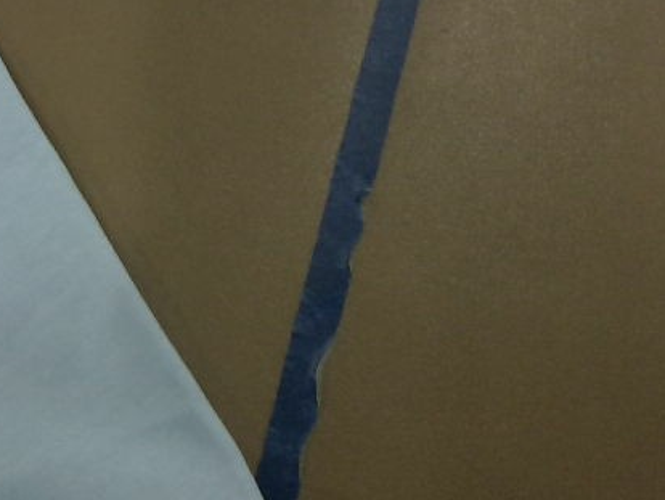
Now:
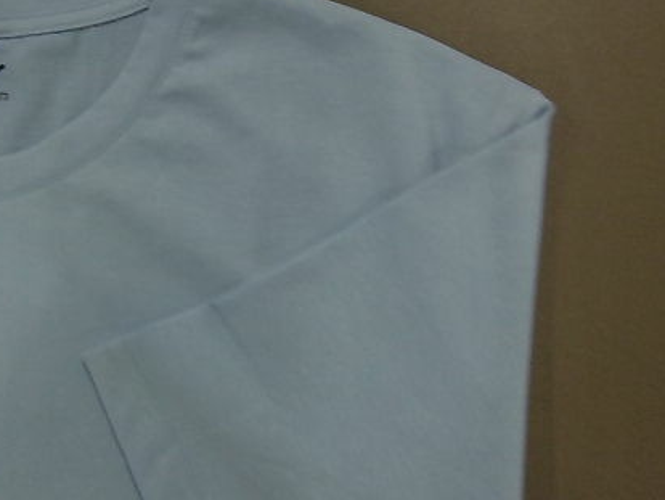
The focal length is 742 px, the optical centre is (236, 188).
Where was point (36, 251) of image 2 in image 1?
out of view
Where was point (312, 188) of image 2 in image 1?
out of view
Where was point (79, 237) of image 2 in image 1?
out of view
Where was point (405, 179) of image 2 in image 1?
out of view
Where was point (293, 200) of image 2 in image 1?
out of view
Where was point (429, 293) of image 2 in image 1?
out of view
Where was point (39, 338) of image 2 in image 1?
out of view
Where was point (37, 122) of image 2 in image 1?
out of view
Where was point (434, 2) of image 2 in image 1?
out of view
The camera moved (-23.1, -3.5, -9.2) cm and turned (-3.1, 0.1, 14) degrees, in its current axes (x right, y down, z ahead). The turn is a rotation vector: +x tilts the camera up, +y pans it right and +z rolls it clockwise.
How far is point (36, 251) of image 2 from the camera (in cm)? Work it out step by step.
Same point in image 1: out of view, so can't triangulate
Depth ≈ 30.7 cm
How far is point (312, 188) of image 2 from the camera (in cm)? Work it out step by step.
Same point in image 1: out of view, so can't triangulate
Depth ≈ 29.8 cm
